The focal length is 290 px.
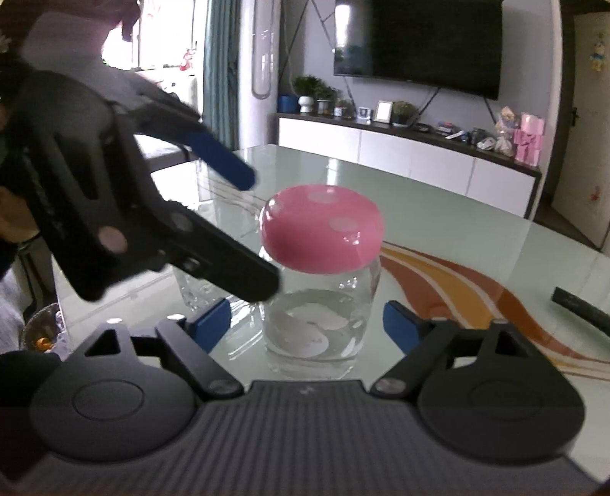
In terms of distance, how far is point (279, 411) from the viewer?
0.166ft

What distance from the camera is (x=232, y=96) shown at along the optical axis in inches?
85.50

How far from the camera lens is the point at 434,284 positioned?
0.270m

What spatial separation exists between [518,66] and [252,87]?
77.76 inches

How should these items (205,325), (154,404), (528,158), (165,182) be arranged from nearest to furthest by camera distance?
1. (154,404)
2. (205,325)
3. (165,182)
4. (528,158)

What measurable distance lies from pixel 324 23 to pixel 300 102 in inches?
28.99

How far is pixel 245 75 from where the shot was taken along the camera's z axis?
2.031 meters

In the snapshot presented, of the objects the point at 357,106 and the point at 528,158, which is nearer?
the point at 528,158

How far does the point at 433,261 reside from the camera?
305 millimetres

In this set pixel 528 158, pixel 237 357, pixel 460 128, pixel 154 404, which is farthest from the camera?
pixel 460 128

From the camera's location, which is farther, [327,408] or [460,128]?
[460,128]

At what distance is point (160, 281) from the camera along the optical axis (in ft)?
0.868

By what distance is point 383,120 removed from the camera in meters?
1.806

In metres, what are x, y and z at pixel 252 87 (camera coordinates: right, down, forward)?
(-0.438, -1.321, 2.066)

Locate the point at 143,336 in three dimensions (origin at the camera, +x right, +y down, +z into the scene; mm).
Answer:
(-51, 28, 77)

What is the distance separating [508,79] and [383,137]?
0.891m

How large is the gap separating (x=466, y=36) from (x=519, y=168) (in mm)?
841

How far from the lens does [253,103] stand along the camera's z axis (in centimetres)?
213.3

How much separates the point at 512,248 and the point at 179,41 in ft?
11.197

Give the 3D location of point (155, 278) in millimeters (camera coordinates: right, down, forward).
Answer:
(-157, 33, 269)

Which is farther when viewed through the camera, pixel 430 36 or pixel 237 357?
pixel 430 36

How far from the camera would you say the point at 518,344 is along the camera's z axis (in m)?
0.067

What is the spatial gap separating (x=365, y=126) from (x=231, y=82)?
1292 millimetres
